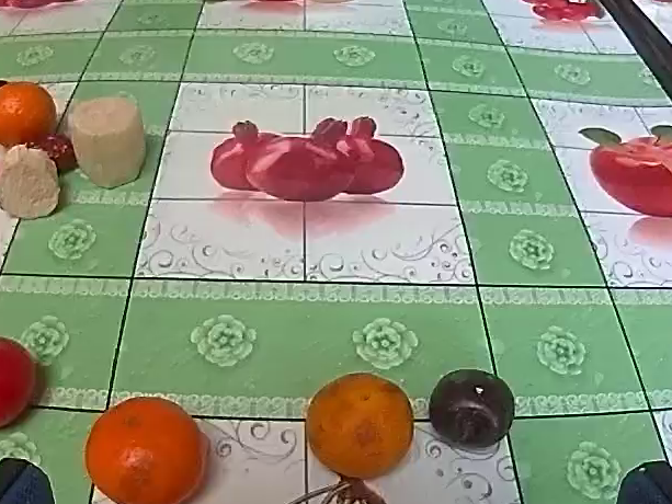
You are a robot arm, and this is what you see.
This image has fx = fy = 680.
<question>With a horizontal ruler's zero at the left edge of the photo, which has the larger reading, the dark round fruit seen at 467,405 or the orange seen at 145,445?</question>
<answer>The dark round fruit.</answer>
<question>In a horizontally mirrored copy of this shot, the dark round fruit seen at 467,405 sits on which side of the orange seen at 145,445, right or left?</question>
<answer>Left.</answer>
